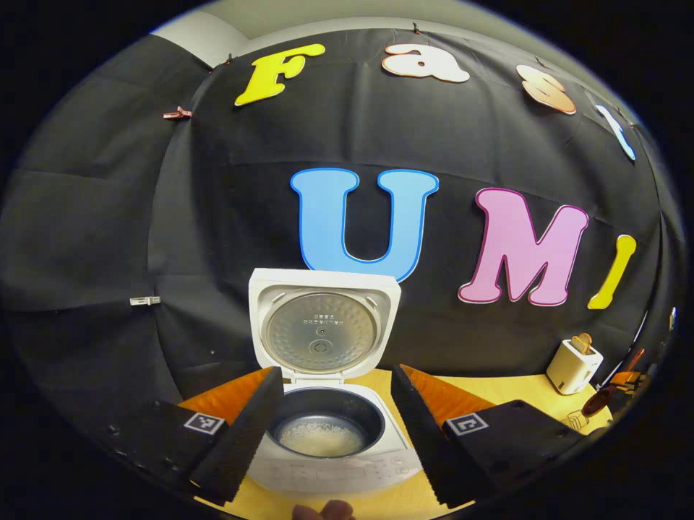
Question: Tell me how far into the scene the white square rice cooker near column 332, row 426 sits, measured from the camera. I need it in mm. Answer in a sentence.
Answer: In camera coordinates, the white square rice cooker near column 332, row 426 has a depth of 369 mm.

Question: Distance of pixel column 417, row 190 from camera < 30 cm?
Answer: No.

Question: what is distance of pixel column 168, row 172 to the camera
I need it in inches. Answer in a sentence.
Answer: In this image, the depth of pixel column 168, row 172 is roughly 21.5 in.

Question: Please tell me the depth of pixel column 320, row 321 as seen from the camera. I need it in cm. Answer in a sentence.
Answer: In camera coordinates, pixel column 320, row 321 has a depth of 37.1 cm.

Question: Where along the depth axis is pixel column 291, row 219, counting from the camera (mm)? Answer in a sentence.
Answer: Pixel column 291, row 219 sits 564 mm from the camera.

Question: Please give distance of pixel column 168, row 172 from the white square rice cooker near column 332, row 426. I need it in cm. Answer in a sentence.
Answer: The segment joining pixel column 168, row 172 and the white square rice cooker near column 332, row 426 has a length of 94.8 cm.

